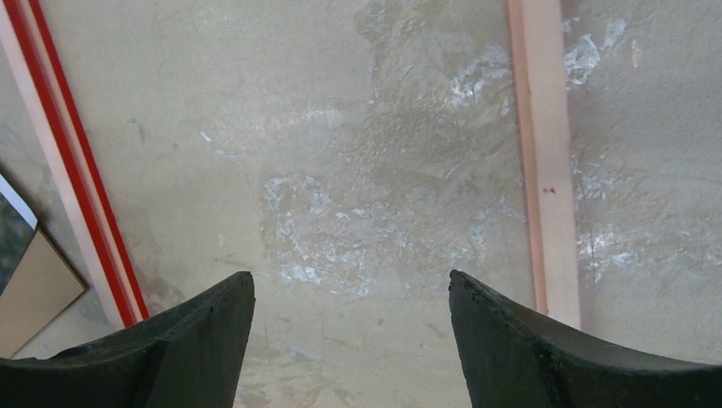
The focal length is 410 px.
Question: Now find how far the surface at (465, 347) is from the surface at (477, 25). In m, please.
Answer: About 0.153 meters

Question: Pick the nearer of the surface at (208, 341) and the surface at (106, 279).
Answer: The surface at (208, 341)

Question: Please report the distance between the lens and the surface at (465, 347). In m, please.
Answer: About 0.125 meters

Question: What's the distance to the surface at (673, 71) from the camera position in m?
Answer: About 0.181 meters

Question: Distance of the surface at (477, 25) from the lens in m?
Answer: About 0.199 meters

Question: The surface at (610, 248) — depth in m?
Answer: About 0.209 meters

